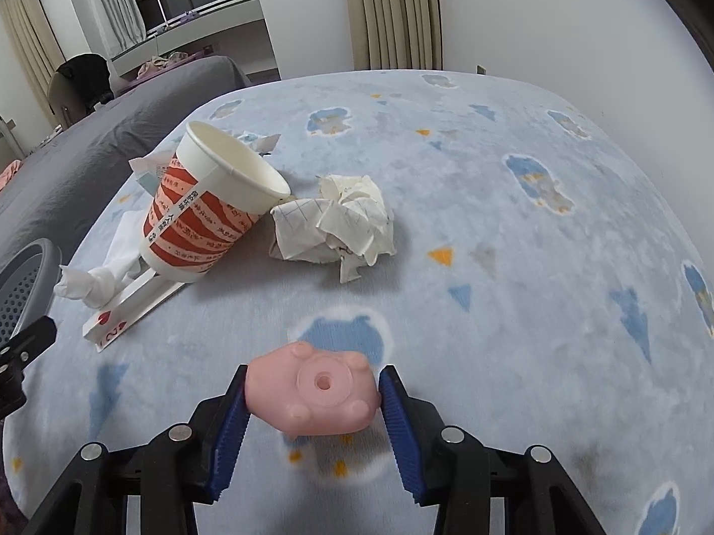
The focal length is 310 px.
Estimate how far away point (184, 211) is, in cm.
14.2
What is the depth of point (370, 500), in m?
0.109
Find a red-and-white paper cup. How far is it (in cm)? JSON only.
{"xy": [217, 187], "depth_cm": 13.4}
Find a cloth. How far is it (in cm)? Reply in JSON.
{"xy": [535, 302], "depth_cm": 14.4}
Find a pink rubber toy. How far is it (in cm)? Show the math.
Position in the image: (301, 388)
Edges: (244, 392), (375, 384)
Apparent size = √((375 - 244)² + (392 - 384)²) = 131 px
Physical size ≈ 4.4 cm
Distance from the camera = focal length · physical size / apparent size = 310 · 4.4 / 131 = 10.4 cm
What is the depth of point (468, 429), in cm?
11.8
